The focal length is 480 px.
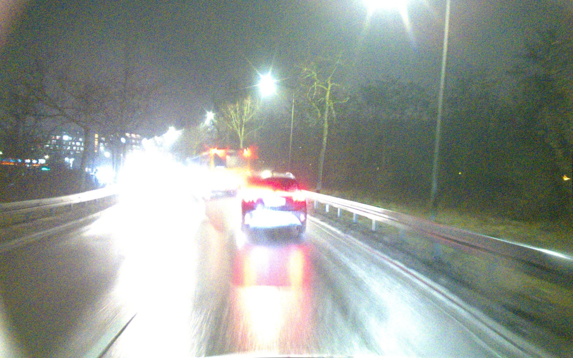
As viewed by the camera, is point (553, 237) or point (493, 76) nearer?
point (553, 237)

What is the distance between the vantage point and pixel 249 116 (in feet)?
154

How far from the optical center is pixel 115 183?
105 ft

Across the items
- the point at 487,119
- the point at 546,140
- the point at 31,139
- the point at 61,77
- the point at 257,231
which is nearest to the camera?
the point at 257,231

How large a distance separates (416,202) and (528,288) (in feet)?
79.1

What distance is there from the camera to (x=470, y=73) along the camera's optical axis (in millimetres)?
34750

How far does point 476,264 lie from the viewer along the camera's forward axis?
8233mm

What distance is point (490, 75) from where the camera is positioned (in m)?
36.9

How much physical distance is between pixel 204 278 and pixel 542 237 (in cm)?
1115

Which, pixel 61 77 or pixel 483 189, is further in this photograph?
pixel 483 189

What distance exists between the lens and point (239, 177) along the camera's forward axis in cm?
3038

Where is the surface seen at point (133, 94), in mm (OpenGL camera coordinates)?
(-10679, 5286, -32685)

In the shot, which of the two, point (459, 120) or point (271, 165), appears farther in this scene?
point (459, 120)

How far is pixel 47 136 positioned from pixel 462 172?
97.5 feet

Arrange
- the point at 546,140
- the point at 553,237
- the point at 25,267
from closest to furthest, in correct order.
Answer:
the point at 25,267 < the point at 553,237 < the point at 546,140

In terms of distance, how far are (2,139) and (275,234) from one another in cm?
2665

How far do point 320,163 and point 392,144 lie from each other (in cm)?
2628

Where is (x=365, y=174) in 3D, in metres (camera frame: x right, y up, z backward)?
(7.41, 0.12, -47.94)

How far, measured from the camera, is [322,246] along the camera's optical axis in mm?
10964

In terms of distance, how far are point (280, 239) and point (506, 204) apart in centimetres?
1335

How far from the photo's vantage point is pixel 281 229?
11.4 m

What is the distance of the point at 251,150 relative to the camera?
1205 inches

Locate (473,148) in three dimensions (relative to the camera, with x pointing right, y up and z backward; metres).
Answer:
(12.83, 1.83, -33.85)
